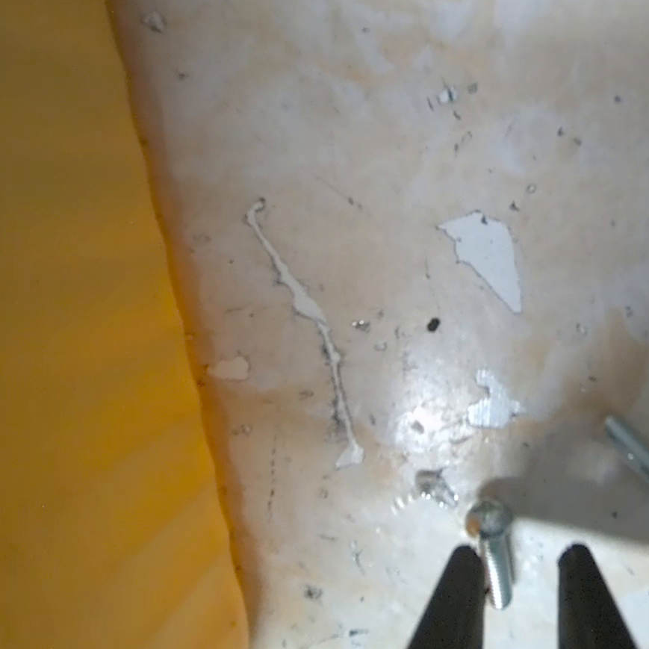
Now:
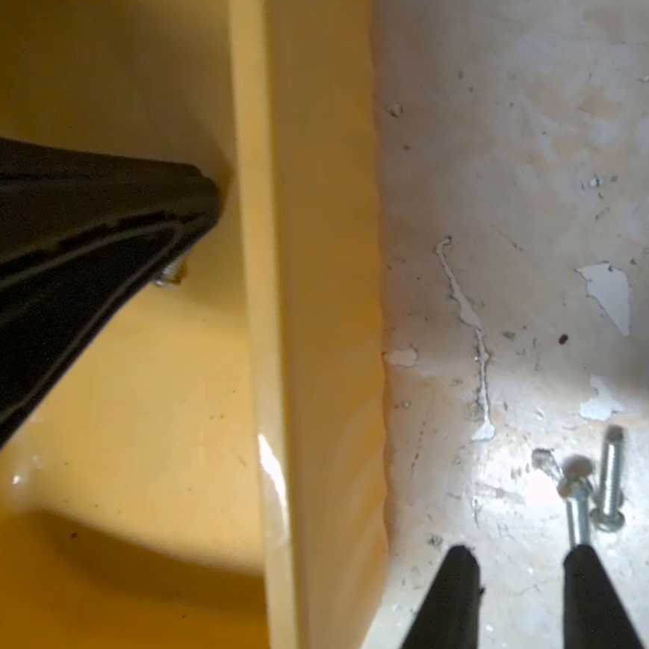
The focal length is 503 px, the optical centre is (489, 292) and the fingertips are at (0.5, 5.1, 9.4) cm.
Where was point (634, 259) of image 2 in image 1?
[515, 203]
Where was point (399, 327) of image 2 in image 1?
[220, 330]
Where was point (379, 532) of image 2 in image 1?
[222, 592]
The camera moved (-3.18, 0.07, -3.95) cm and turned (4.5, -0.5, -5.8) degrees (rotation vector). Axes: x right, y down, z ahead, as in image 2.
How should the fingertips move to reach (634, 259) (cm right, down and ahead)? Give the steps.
Same point in image 1: (515, 203)
Lens distortion: small
Without the rotation = (515, 203) rotated by (-4.5, 0.5, 5.8) degrees = (526, 246)
Disparity in x = 526 − 634 = -108 px
Pixels from centre = 526 − 489 = 37 px
Depth = (focal length × move right − pixels from centre × move ahead) / disparity = (503 × (-3.18) − 37 × (-3.95)) / (-108) = (-1599.54 − (-146.15)) / (-108) = -1453.39 / (-108) = 13.5 cm
Right of the camera = (x − centre x) × depth / focal length = (634 − 489) × 13.5 / 503 = 3.9 cm
Down from the camera = (y − centre y) × depth / focal length = (259 − 292) × 13.5 / 503 = -0.9 cm
Offset = (right, down, depth) − fingertips = (3.9, -0.9, 13.5) − (0.5, 5.1, 9.4) = (3.4, -6.0, 4.1) cm
Between the fingers? no
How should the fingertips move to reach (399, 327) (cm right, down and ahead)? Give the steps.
Same point in image 1: (220, 330)
Lens distortion: small
Without the rotation = (220, 330) rotated by (-4.5, 0.5, 5.8) degrees = (219, 342)
Disparity in x = 219 − 399 = -180 px
Pixels from centre = 219 − 489 = -270 px
Depth = (focal length × move right − pixels from centre × move ahead) / disparity = (503 × (-3.18) − (-270) × (-3.95)) / (-180) = (-1599.54 − 1066.5) / (-180) = -2666.04 / (-180) = 14.8 cm
Right of the camera = (x − centre x) × depth / focal length = (399 − 489) × 14.8 / 503 = -2.6 cm
Down from the camera = (y − centre y) × depth / focal length = (327 − 292) × 14.8 / 503 = 1.0 cm
Offset = (right, down, depth) − fingertips = (-2.6, 1.0, 14.8) − (0.5, 5.1, 9.4) = (-3.1, -4.1, 5.4) cm
Between the fingers? no
